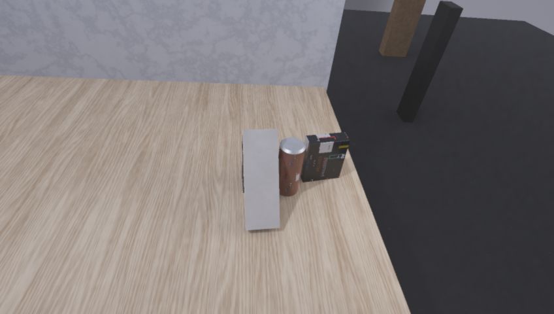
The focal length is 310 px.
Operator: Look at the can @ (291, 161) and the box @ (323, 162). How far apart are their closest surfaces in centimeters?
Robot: 2.0 cm
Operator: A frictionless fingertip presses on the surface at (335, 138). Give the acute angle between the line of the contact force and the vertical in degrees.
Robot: 2 degrees
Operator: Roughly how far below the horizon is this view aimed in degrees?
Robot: 41 degrees
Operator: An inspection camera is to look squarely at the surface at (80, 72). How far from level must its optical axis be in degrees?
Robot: 0 degrees
